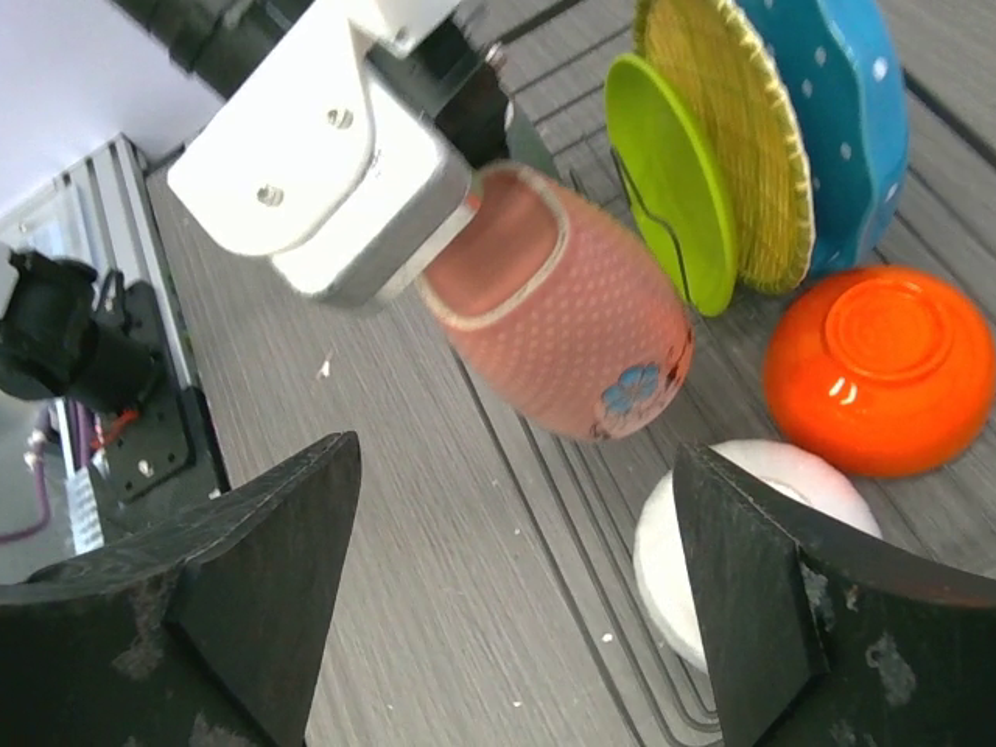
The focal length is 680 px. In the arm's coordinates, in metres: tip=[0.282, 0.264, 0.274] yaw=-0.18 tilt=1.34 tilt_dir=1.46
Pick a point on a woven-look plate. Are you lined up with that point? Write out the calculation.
Woven-look plate: at (697, 39)
Going straight down, the gripper lands at: (636, 585)
Gap right in the picture: about 0.061 m
Gap up in the picture: about 0.254 m
Picture right, in the arm's axes = (cos(yaw), sin(yaw)) = (cos(-0.18), sin(-0.18)) = (0.984, -0.179)
Picture up, in the arm's axes = (-sin(yaw), cos(yaw)) = (0.179, 0.984)
Move = gap right * picture right + gap up * picture up = 0.061 * (0.984, -0.179) + 0.254 * (0.179, 0.984) = (0.105, 0.239) m
Goal = tip + move = (0.282, 0.264) + (0.105, 0.239) = (0.387, 0.503) m
Distance to move = sqrt(0.105^2 + 0.239^2) = 0.261 m
Lined up (within 0.02 m)? 0.261 >= 0.02, so no
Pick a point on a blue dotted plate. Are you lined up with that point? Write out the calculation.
Blue dotted plate: at (825, 35)
Going straight down, the gripper lands at: (636, 585)
Gap right in the picture: about 0.106 m
Gap up in the picture: about 0.186 m
Picture right, in the arm's axes = (cos(yaw), sin(yaw)) = (cos(-0.18), sin(-0.18)) = (0.984, -0.179)
Picture up, in the arm's axes = (-sin(yaw), cos(yaw)) = (0.179, 0.984)
Move = gap right * picture right + gap up * picture up = 0.106 * (0.984, -0.179) + 0.186 * (0.179, 0.984) = (0.138, 0.164) m
Goal = tip + move = (0.282, 0.264) + (0.138, 0.164) = (0.420, 0.428) m
Distance to move = sqrt(0.138^2 + 0.164^2) = 0.214 m
Lined up (within 0.02 m)? 0.214 >= 0.02, so no
